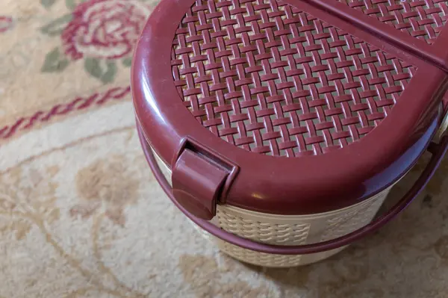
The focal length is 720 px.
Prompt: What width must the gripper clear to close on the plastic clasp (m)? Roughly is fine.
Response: 0.05

